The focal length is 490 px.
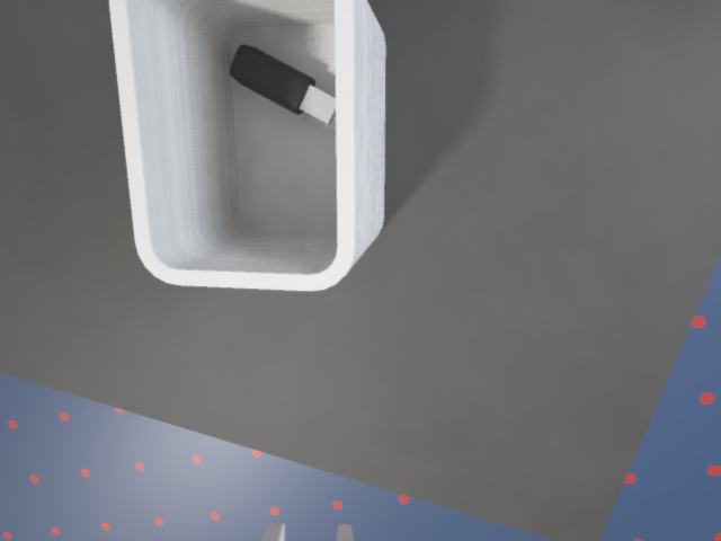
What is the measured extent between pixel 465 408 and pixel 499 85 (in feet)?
0.568

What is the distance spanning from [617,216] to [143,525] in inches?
13.97

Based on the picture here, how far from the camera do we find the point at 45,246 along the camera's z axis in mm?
302

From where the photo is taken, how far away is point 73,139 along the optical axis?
0.928 feet

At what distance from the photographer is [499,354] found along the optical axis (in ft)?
0.886

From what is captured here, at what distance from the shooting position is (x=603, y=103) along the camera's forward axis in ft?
0.767

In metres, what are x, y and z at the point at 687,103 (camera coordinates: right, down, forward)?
(0.151, -0.077, 0.228)

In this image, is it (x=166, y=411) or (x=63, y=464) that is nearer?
(x=166, y=411)

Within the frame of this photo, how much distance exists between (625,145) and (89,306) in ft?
1.028

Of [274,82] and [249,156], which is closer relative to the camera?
[274,82]

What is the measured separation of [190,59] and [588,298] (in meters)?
0.223

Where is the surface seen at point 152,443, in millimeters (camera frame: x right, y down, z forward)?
(-135, 113, 323)

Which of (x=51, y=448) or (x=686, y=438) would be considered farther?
(x=51, y=448)

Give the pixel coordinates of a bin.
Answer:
(243, 150)

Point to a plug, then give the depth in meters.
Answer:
[281, 83], 0.240 meters

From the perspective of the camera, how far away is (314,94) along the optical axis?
24.1cm

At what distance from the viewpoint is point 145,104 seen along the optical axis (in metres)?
0.185

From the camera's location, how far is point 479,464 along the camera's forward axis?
287 mm

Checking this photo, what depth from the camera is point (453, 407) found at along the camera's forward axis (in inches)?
11.09
